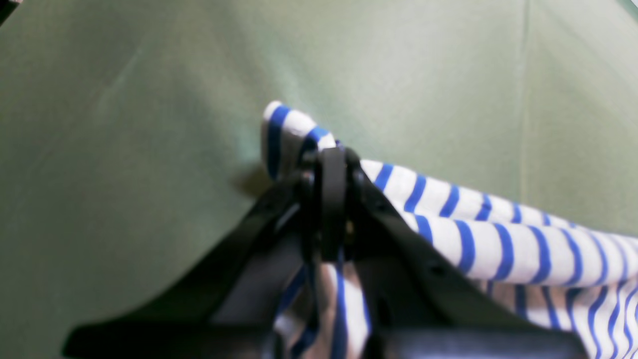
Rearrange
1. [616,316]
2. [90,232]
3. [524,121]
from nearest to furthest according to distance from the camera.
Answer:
[90,232] < [616,316] < [524,121]

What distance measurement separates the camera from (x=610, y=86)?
231mm

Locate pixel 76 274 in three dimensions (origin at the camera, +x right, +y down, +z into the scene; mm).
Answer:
(-113, 42, 122)

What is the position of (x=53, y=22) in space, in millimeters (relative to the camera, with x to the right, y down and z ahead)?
(-161, -95, 157)

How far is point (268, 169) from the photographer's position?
143 millimetres

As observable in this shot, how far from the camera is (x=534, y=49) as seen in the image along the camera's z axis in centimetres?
23.0

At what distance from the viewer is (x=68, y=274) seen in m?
0.121

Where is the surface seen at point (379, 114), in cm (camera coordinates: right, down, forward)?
(3.6, -4.5, 18.0)

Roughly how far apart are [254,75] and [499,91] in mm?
181

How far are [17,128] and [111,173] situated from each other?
5.3 cm

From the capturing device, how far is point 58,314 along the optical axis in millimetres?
116

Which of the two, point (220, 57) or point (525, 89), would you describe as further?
point (525, 89)

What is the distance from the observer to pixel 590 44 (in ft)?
0.807

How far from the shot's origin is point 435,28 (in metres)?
0.217

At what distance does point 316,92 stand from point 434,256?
0.138 m

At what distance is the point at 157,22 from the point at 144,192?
4.45 inches

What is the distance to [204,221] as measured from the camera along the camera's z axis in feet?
0.456

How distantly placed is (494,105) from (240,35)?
18.8cm

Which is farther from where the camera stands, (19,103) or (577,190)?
(577,190)

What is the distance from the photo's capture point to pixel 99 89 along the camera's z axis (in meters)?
0.150

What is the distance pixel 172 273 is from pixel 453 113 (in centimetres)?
19.8

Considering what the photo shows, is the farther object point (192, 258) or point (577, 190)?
point (577, 190)

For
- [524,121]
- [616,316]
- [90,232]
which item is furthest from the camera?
[524,121]
